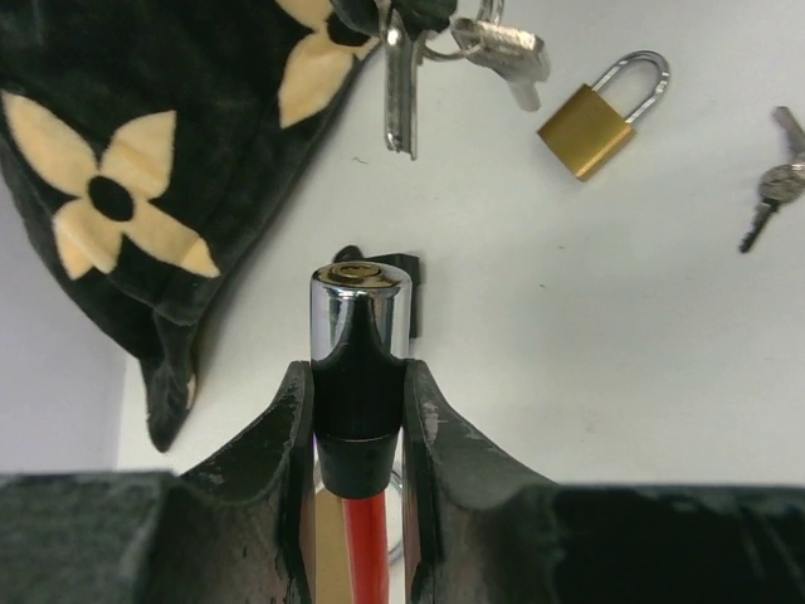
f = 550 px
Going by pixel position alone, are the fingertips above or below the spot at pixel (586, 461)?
above
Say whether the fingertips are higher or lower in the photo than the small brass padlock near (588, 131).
lower
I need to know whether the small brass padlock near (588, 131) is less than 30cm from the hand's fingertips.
yes
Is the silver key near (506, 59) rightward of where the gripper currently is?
yes
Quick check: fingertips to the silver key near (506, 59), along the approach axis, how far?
0.018m
